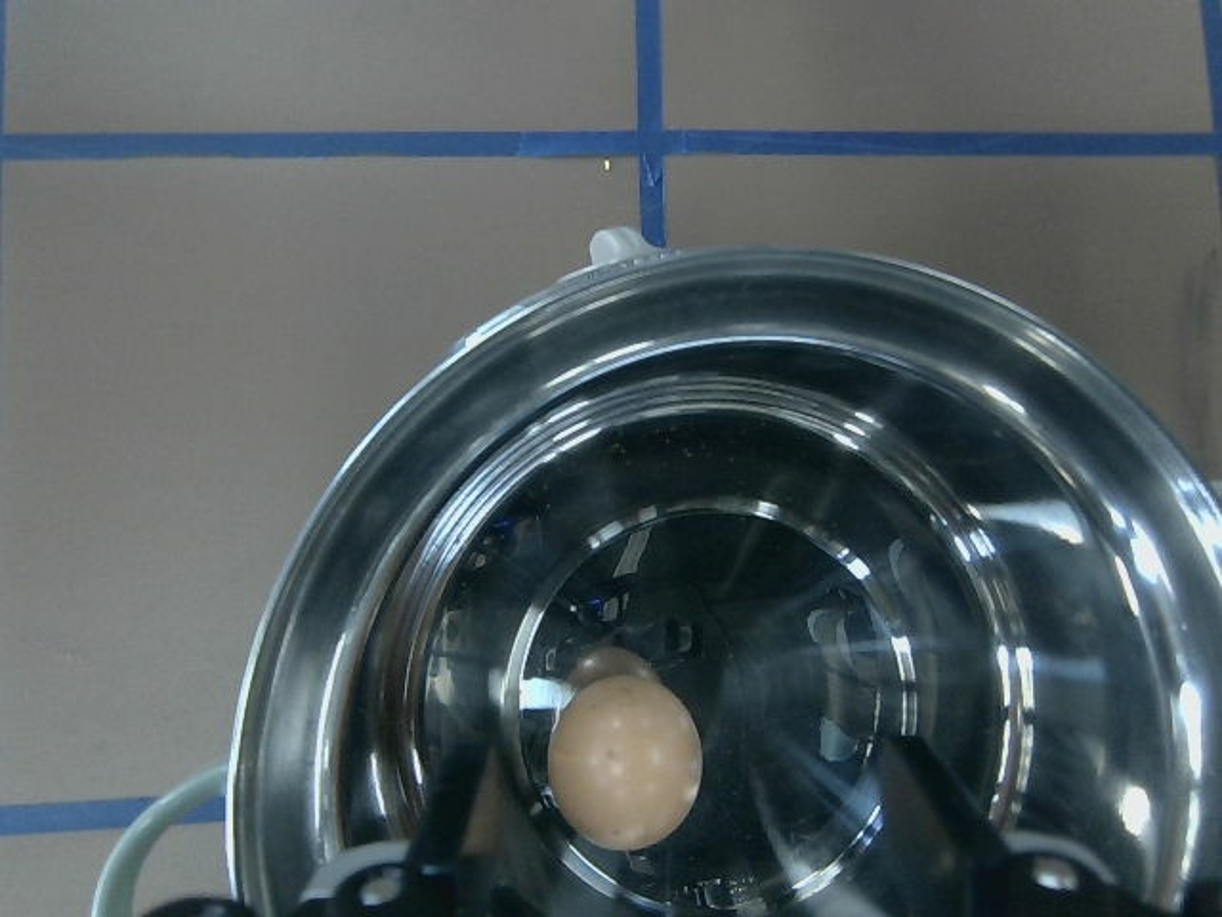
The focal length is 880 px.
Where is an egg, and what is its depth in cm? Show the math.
Position in the image: (625, 763)
Edge pixels: (625, 675), (625, 849)
Apparent size = 849 - 675 = 174 px
Actual size ≈ 4.5 cm
Distance = focal length × actual size / apparent size = 880 × 4.5 / 174 = 22.8 cm
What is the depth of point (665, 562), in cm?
28.7
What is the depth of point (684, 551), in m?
0.288
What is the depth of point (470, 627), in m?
0.260
